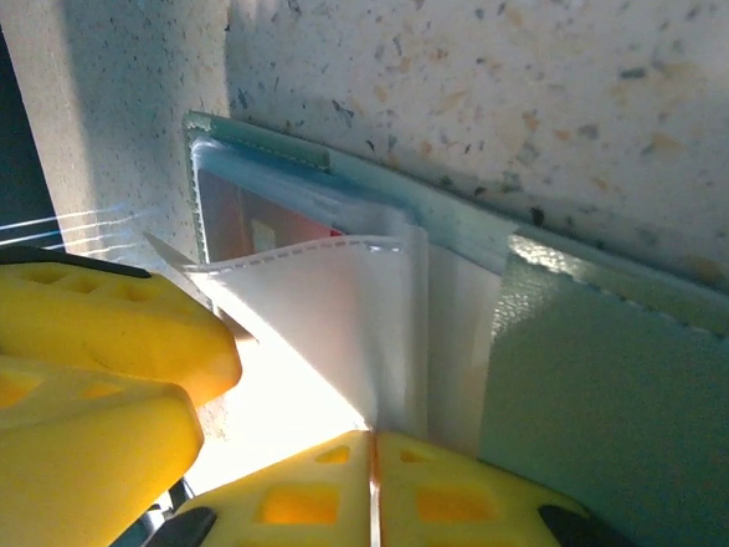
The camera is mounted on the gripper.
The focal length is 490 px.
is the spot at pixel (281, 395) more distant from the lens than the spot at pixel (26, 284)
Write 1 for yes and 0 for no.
1
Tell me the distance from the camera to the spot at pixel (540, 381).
About 0.062m.
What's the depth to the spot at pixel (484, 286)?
About 0.068m from the camera.
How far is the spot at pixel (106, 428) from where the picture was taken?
Approximately 0.076m.
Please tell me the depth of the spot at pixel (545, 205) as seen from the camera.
Roughly 0.060m from the viewpoint.
